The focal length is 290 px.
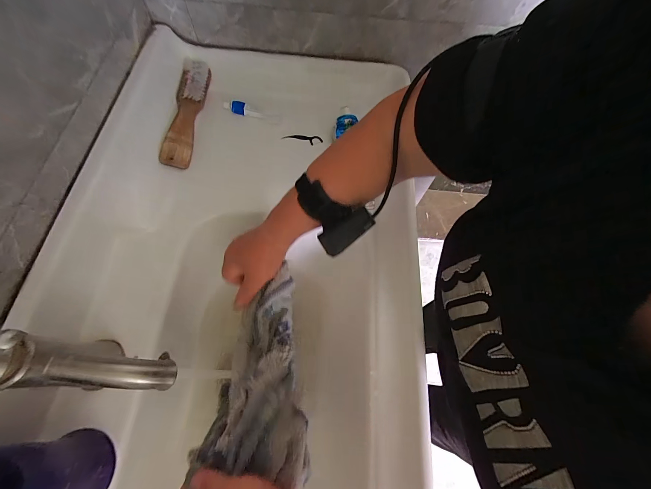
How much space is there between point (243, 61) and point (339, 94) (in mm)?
183

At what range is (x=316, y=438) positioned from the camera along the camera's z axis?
16.34 inches

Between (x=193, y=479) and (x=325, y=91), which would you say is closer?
(x=193, y=479)

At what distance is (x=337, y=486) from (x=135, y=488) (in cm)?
24.2

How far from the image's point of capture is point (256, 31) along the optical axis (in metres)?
0.48

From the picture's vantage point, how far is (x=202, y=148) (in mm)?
505

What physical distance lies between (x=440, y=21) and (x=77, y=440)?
0.76 metres

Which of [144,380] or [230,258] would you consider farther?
[230,258]

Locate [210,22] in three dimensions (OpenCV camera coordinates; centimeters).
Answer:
(-18.8, -36.3, 46.9)

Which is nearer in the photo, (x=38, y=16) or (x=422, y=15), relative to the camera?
(x=38, y=16)

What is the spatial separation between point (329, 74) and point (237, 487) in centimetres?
59.4

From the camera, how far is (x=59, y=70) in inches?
13.01

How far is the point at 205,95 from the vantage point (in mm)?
502

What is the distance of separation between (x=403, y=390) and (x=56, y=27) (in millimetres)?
660

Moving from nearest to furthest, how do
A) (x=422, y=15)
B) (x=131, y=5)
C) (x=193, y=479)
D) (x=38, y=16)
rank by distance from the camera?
1. (x=193, y=479)
2. (x=38, y=16)
3. (x=131, y=5)
4. (x=422, y=15)

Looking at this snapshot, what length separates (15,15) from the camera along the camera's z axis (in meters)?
0.28

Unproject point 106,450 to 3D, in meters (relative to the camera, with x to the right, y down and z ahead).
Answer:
(-0.245, 0.229, 0.321)

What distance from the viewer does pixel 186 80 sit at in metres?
0.48

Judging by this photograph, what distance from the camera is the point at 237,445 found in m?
0.27

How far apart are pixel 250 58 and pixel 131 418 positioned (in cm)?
58.8

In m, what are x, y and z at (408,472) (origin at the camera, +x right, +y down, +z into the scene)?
(0.112, 0.307, 0.387)

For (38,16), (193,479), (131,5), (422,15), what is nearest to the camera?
(193,479)

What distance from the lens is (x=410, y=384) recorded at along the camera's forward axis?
473 mm
